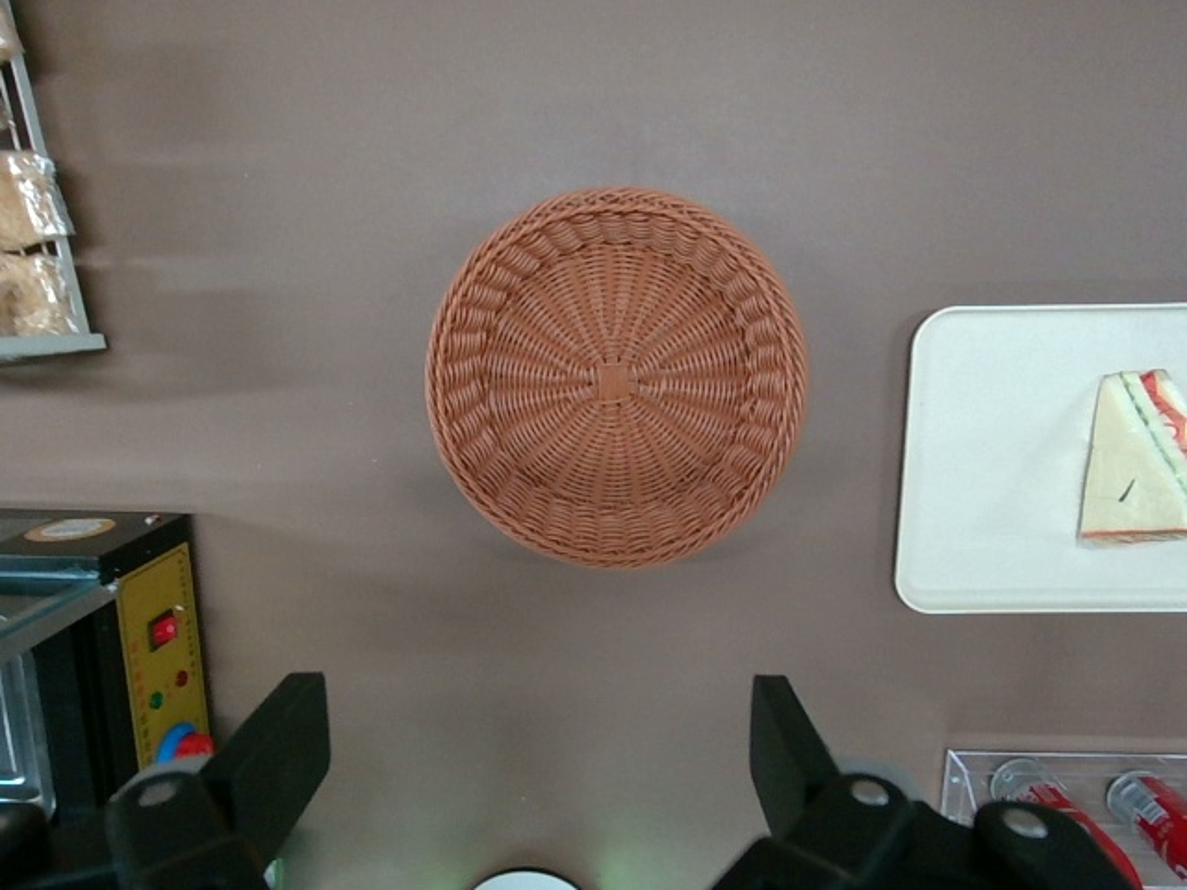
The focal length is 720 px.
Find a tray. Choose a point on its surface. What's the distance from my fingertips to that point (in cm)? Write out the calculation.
Where the fingertips would meet: at (545, 685), depth ≈ 16.3 cm
Tray: at (983, 466), depth ≈ 61.1 cm
Ahead = object depth − fingertip depth = 61.1 − 16.3 = 44.8 cm
Right of the fingertips ≈ 34.1 cm
Down from the fingertips ≈ -4.3 cm
Total distance = √(ahead² + right² + down²) = √(44.8² + 34.1² + (-4.3)²) = 56.5 cm
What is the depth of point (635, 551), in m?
0.59
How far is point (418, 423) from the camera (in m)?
0.62
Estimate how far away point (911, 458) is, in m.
0.61
